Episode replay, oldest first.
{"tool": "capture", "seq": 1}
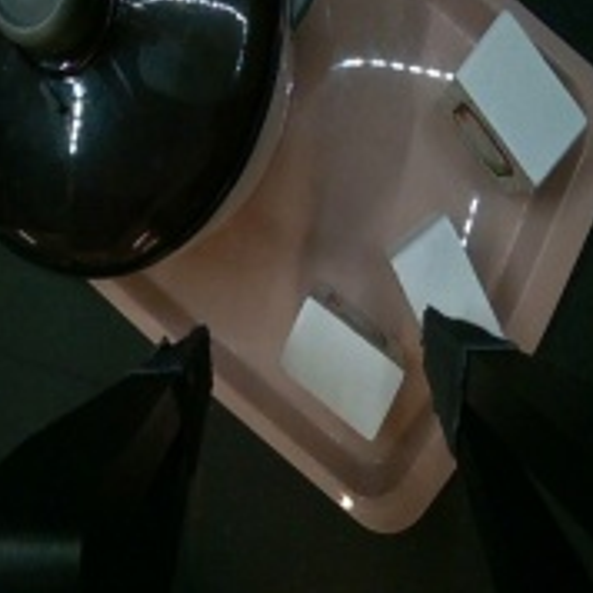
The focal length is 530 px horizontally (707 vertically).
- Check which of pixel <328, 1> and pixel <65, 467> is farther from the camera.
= pixel <328, 1>
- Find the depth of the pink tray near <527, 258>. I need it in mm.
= 214
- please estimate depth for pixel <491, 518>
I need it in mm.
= 112
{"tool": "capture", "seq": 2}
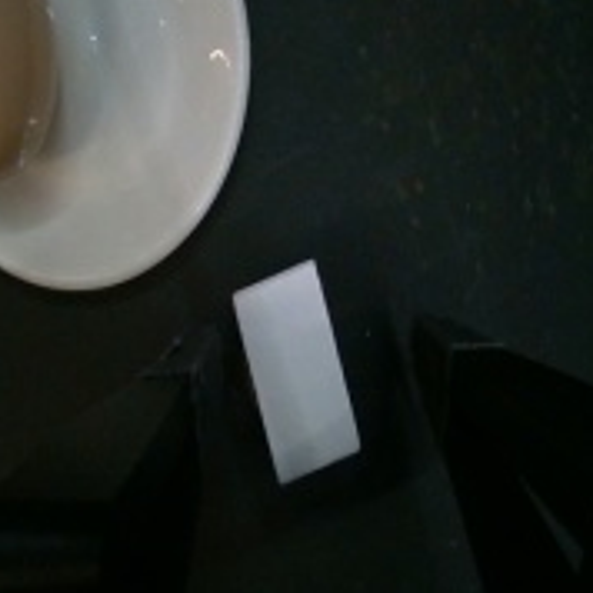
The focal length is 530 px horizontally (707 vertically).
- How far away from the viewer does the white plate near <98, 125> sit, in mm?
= 158
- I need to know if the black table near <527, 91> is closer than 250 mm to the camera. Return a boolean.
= true
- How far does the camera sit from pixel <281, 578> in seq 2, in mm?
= 158
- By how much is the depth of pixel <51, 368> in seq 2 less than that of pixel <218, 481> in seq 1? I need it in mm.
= 80
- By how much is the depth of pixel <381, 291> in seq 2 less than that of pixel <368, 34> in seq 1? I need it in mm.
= 55
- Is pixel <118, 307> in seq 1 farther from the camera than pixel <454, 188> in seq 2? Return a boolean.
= true
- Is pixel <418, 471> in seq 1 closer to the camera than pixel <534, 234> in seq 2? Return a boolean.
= false
